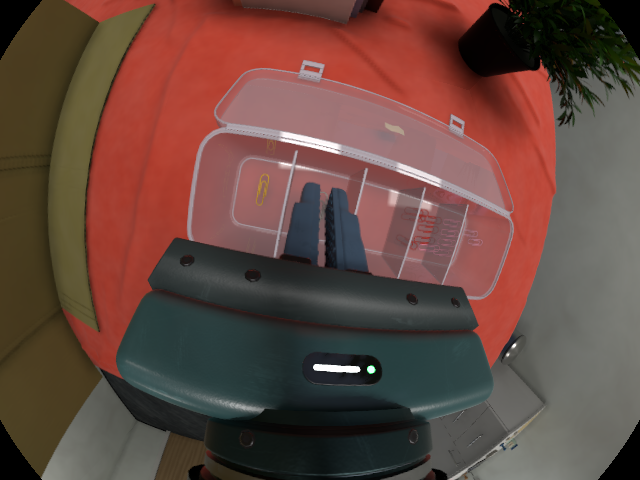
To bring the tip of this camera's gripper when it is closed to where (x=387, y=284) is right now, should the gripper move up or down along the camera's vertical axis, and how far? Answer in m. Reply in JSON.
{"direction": "down", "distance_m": 0.044}

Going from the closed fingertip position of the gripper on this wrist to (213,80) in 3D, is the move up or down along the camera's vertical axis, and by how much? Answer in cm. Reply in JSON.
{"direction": "up", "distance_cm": 11.8}

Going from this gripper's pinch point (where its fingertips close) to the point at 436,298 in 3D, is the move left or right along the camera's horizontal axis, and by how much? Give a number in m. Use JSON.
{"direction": "right", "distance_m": 0.039}

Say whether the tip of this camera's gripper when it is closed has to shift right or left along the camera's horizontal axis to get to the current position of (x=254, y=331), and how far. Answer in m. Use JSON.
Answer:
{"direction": "left", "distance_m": 0.017}

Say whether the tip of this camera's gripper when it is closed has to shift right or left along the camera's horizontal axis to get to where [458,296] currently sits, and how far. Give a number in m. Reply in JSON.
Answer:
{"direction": "right", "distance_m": 0.052}

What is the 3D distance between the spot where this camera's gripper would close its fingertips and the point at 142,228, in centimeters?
17.9

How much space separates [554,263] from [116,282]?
6.360 ft

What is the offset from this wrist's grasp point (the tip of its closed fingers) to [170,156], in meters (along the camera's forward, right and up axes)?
(0.009, -0.137, 0.047)

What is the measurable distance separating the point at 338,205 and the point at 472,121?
0.206 meters

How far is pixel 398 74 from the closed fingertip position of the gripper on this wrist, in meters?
0.151

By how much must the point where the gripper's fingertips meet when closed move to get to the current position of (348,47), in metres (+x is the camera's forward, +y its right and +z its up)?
(0.004, 0.025, 0.155)

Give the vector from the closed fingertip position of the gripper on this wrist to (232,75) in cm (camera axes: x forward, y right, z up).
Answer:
(0.3, -8.2, 12.2)

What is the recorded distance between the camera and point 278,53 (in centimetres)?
15.2

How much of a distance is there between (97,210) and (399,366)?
1.043 feet

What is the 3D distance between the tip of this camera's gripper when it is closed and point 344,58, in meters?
0.144

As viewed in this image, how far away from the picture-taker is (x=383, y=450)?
0.025 meters

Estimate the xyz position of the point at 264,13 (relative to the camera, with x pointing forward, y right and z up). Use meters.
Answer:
(0.134, -0.056, 0.229)

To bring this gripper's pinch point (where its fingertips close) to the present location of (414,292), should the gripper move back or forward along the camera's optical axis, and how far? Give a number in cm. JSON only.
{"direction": "back", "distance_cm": 8.1}

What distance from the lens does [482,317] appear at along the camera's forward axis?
261 mm

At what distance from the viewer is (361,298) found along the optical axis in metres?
0.063
